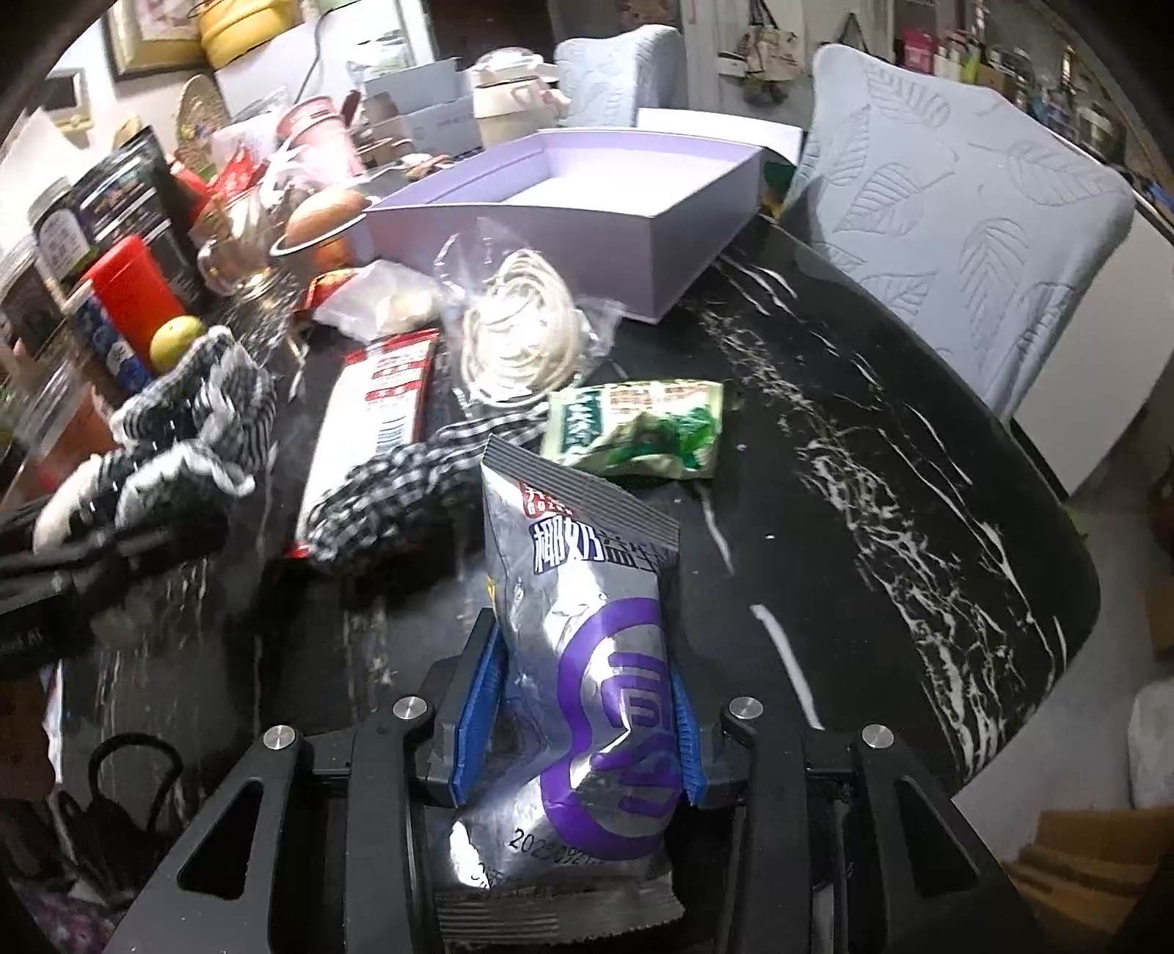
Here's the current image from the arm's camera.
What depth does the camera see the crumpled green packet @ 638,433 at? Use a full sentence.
Looking through the camera, the crumpled green packet @ 638,433 is about 14.6 cm away.
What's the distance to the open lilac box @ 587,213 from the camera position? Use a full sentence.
The open lilac box @ 587,213 lies at roughly 17.8 cm from the camera.
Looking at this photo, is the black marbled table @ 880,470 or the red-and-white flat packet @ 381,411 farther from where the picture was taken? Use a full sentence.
Comparing the black marbled table @ 880,470 with the red-and-white flat packet @ 381,411, the object at greater depth is the red-and-white flat packet.
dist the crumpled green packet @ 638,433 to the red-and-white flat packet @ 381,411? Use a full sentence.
The straight-line distance between the crumpled green packet @ 638,433 and the red-and-white flat packet @ 381,411 is 11.6 cm.
